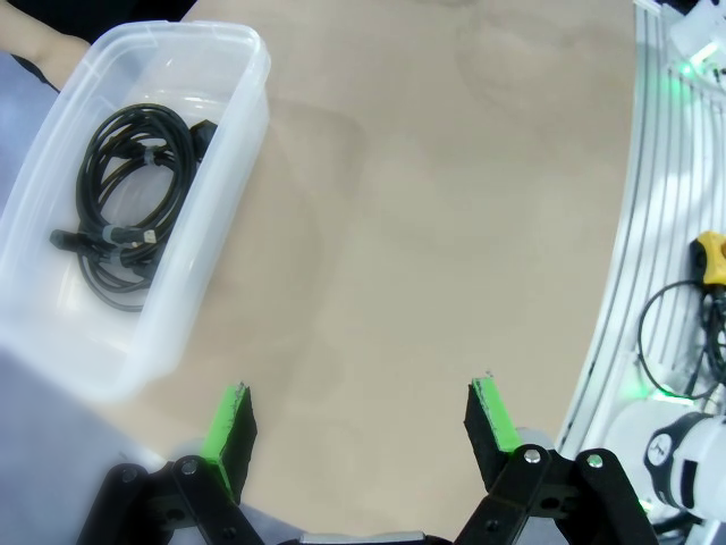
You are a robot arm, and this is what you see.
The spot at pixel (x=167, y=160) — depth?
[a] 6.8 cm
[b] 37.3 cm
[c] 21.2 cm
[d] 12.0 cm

[b]

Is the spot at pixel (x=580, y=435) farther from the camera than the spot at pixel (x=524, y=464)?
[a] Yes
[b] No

[a]

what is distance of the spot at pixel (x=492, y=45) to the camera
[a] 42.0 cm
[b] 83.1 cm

[a]

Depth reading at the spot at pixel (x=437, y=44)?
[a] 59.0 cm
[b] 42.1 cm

[b]

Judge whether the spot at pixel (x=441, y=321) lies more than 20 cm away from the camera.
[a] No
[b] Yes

[b]

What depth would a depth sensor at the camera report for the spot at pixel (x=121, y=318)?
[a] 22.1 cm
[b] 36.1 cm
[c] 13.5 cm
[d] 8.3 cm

[b]

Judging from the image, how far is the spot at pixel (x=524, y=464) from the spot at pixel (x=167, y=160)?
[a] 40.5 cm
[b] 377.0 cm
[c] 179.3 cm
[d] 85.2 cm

[a]

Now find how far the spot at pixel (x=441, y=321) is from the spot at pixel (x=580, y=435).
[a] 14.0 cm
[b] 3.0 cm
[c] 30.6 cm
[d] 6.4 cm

[c]

